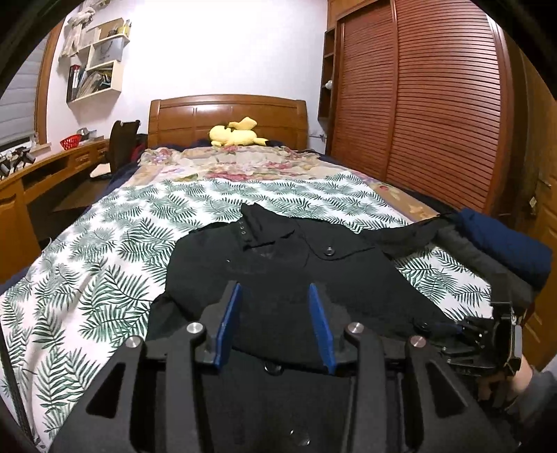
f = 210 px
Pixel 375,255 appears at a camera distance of 16.0 inches.
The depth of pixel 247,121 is 62.9 inches.
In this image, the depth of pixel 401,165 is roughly 39.0 inches.
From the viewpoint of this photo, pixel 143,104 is 55.5 inches away.
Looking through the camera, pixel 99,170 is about 44.3 inches away.
